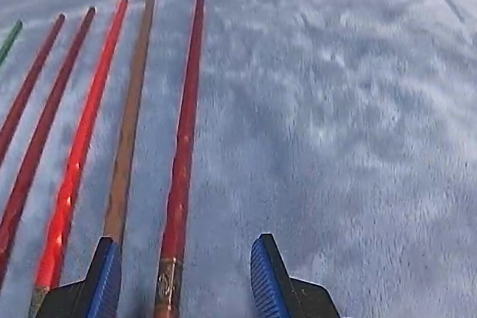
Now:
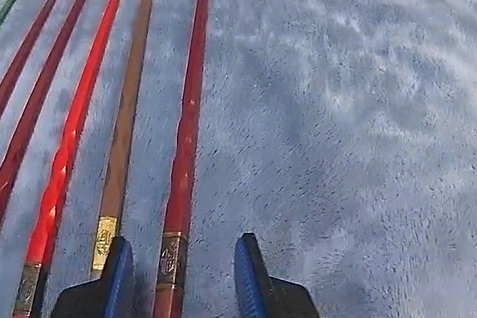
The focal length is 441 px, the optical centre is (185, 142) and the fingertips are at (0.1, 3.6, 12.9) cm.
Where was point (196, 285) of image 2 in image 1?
[190, 306]
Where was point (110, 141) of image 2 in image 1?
[111, 174]
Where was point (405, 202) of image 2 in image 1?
[381, 229]
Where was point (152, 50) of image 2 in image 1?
[149, 86]
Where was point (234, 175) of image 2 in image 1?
[225, 205]
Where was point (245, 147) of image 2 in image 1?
[235, 179]
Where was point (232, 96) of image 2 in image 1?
[223, 131]
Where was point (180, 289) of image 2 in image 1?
[175, 310]
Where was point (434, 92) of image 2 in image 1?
[413, 124]
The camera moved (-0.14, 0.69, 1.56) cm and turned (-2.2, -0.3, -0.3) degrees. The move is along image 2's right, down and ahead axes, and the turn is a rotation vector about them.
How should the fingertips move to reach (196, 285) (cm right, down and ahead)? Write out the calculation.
Same point in image 1: (190, 306)
Lens distortion: small
With the camera's turn undone = (190, 306) rotated by (2.2, 0.3, 0.3) degrees = (191, 287)
Shift in x = 191 − 196 = -5 px, too small to triangulate
Estimated depth ≈ 13.6 cm
Right of the camera ≈ 0.4 cm
Down from the camera ≈ 4.6 cm
From the fingertips = (right, down, depth) − fingertips = (0.4, 4.6, 13.6) − (0.1, 3.6, 12.9) = (0.3, 1.0, 0.7) cm
If I closed now, would that point be between the fingertips? maybe
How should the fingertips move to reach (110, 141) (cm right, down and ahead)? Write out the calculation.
Same point in image 1: (111, 174)
Lens distortion: small
With the camera's turn undone = (111, 174) rotated by (2.2, 0.3, 0.3) degrees = (113, 157)
Shift in y = 157 − 141 = 16 px
Pixels from centre = 157 − 142 = 15 px
Depth = (focal length × move down − pixels from centre × move ahead) ÷ shift = (441 × 0.69 − 15 × 1.56) ÷ 16 = (304.29 − 23.4) ÷ 16 = 280.89 ÷ 16 = 17.6 cm
Right of the camera = (x − centre x) × depth ÷ focal length = (110 − 185) × 17.6 ÷ 441 = -3.0 cm
Down from the camera = (y − centre y) × depth ÷ focal length = (141 − 142) × 17.6 ÷ 441 = 0.0 cm
From the fingertips = (right, down, depth) − fingertips = (-3.0, 0.0, 17.6) − (0.1, 3.6, 12.9) = (-3.1, -3.6, 4.7) cm
If I closed now, would that point be between the fingertips? no
